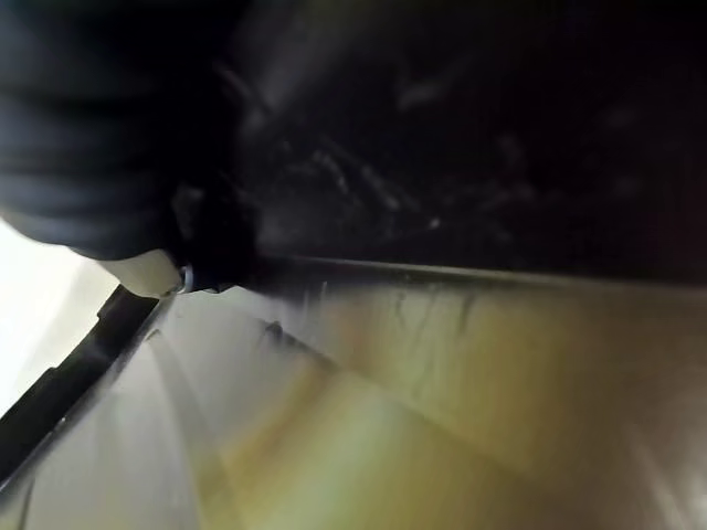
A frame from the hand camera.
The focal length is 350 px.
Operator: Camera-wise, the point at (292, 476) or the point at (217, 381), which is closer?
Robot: the point at (292, 476)
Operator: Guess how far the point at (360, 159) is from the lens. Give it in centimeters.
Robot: 7.1 centimetres
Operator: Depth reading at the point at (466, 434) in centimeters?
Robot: 5.8 centimetres
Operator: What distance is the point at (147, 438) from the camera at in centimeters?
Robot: 10.4 centimetres
